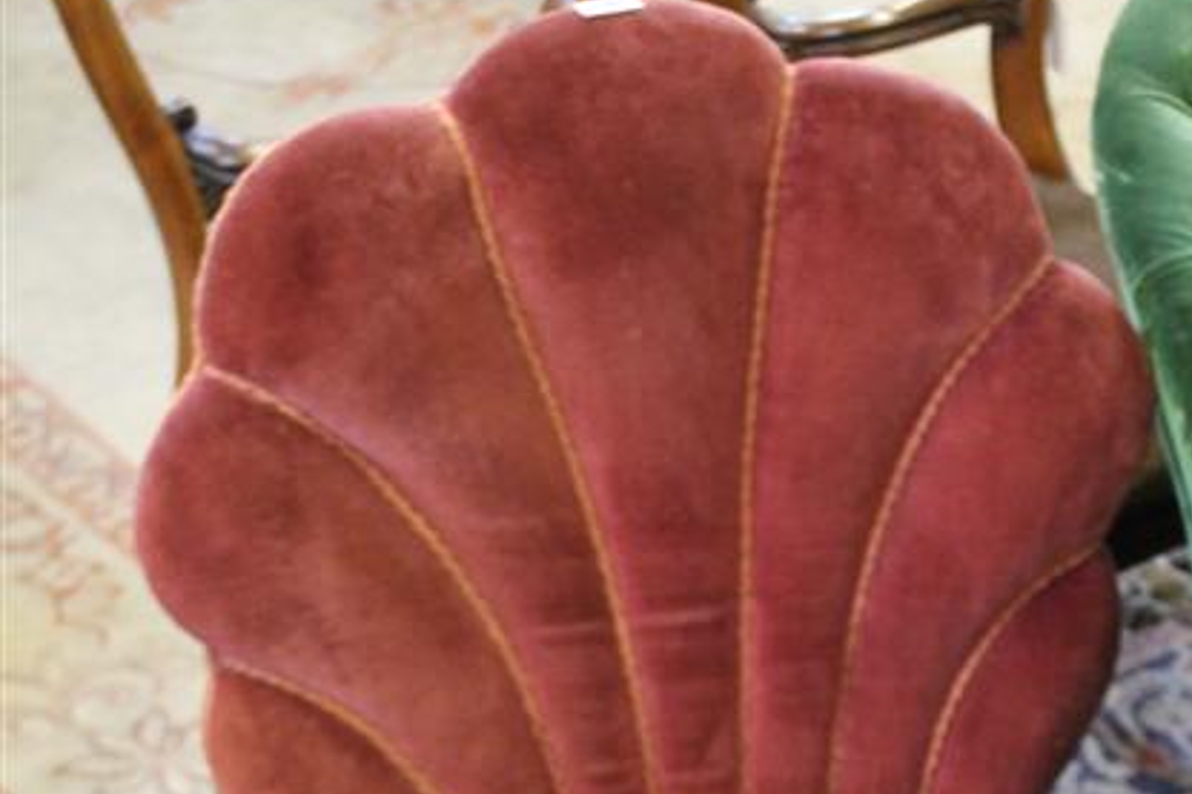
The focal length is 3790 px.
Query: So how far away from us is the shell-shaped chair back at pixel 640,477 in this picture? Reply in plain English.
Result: Estimated at 6.5 feet.
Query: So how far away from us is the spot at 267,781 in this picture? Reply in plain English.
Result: Estimated at 6.4 feet.
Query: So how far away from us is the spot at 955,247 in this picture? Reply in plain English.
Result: Estimated at 6.5 feet.
